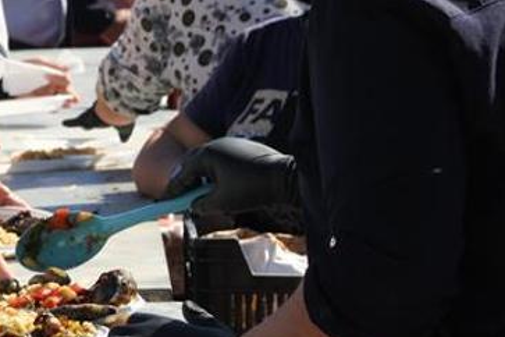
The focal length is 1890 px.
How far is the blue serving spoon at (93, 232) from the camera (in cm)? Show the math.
Edge pixels: (28, 269), (210, 185)
True size parallel to the image plane ~ 32.2 cm
Size in pixels = sqrt((210 - 28)**2 + (269 - 185)**2) = 200 px
Distance = focal length * true size / size in pixels = 1890 * 32.2 / 200 = 304.3 cm
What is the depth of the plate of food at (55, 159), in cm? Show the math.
Edge pixels: (10, 161), (102, 155)
True size parallel to the image plane ~ 23.8 cm
Size in pixels = sqrt((102 - 10)**2 + (161 - 155)**2) = 92 px
Distance = focal length * true size / size in pixels = 1890 * 23.8 / 92 = 488.9 cm
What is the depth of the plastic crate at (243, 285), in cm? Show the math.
Edge pixels: (183, 222), (291, 296)
True size parallel to the image plane ~ 20.2 cm
Size in pixels = sqrt((291 - 183)**2 + (296 - 222)**2) = 131 px
Distance = focal length * true size / size in pixels = 1890 * 20.2 / 131 = 291.4 cm
